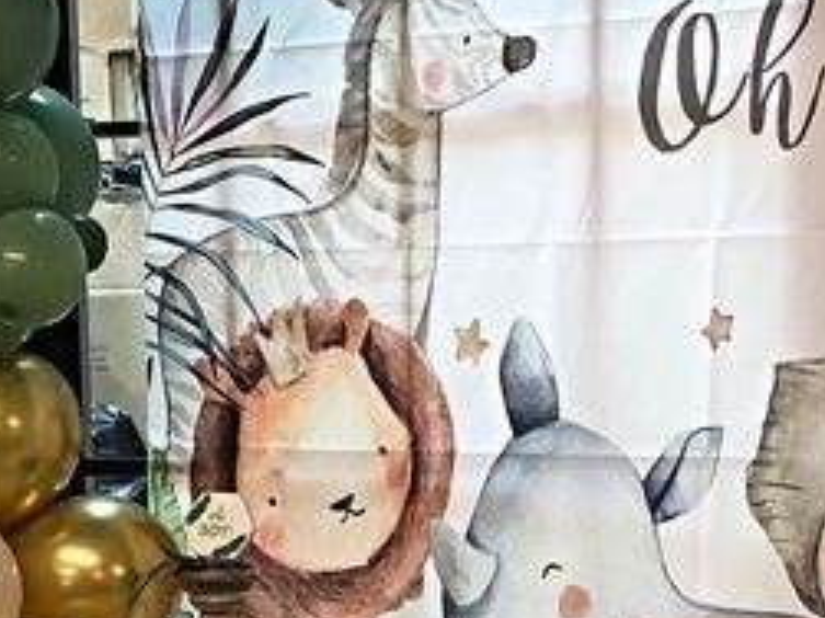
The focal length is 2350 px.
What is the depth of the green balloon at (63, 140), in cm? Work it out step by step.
Endpoints: (47, 88), (90, 214)
Actual size ≈ 13.8 cm
Size in pixels = √((90 - 47)² + (214 - 88)²) = 133 px
Depth = focal length · actual size / size in pixels = 2350 · 13.8 / 133 = 243.8 cm
